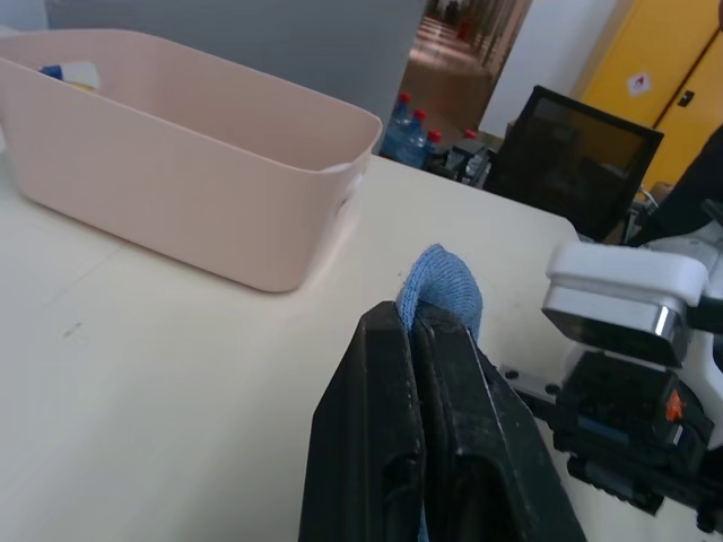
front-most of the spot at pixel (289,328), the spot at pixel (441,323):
The spot at pixel (441,323).
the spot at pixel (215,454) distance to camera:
206 mm.
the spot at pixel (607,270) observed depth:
136 mm.
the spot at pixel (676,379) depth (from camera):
155 mm.
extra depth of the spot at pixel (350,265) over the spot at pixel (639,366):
207 mm.
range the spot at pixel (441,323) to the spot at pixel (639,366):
121 mm.
